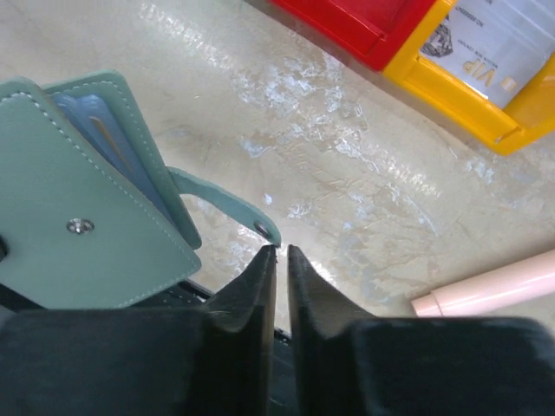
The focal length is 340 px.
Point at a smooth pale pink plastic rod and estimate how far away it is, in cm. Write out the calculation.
Pixel: (523, 281)
Opposite edges: (482, 274), (493, 308)
Size in the image = √((493 − 482)² + (308 − 274)²) = 36 px
Actual size ≈ 3.0 cm
Depth = focal length × actual size / size in the image = 340 × 3.0 / 36 = 28.3 cm
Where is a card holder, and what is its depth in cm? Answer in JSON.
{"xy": [89, 243], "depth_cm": 13.0}
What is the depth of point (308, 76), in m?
0.288
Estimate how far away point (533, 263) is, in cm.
29.4
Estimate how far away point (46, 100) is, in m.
0.091
